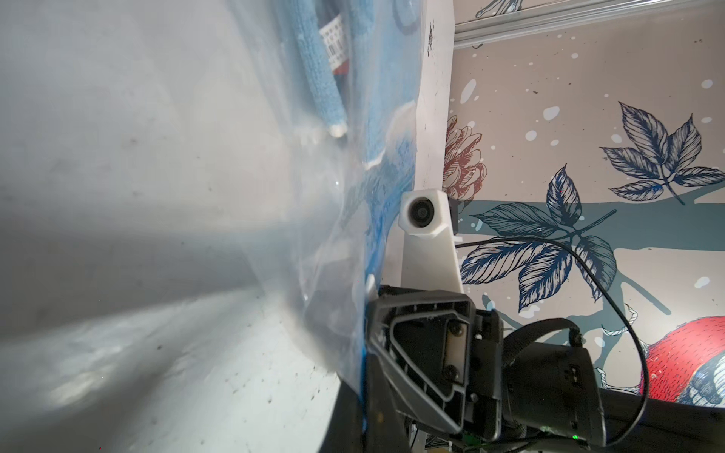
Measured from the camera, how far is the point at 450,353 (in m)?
0.14

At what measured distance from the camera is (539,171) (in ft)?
2.00

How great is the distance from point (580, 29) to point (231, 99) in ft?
2.82

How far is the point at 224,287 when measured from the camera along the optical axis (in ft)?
0.30

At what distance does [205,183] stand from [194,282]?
0.03m

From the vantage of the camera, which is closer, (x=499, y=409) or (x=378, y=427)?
(x=378, y=427)

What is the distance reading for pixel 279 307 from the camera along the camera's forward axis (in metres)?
0.12

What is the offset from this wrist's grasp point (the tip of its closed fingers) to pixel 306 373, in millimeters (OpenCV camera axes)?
(-31, 31, 50)

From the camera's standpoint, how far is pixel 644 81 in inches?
21.23

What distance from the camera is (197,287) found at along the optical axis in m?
0.08

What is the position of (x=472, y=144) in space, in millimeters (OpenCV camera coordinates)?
(301, -195, 688)

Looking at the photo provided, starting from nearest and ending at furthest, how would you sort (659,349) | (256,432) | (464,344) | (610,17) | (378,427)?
(378,427)
(256,432)
(464,344)
(659,349)
(610,17)

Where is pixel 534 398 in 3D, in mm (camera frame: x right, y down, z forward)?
(121, 116, 178)

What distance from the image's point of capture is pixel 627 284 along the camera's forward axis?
53.0 cm

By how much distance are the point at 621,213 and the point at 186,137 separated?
0.76 metres

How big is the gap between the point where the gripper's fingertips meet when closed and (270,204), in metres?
0.07

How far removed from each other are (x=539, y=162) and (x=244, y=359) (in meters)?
0.72

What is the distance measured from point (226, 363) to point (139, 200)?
63 millimetres

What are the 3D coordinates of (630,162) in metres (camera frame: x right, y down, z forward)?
(0.569, -0.116, 0.536)

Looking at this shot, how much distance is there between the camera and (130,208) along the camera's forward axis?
0.207 feet

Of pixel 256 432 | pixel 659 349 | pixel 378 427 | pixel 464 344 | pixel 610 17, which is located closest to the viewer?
pixel 378 427

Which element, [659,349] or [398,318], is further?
[659,349]

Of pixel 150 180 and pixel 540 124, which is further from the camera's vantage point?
pixel 540 124

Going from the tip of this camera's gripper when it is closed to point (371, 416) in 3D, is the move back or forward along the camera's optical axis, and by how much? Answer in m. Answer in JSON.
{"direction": "back", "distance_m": 0.029}

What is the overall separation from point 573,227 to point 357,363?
686mm

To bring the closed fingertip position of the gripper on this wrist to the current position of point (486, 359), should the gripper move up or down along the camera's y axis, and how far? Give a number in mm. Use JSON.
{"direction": "down", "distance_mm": 26}

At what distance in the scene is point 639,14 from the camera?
55.5cm
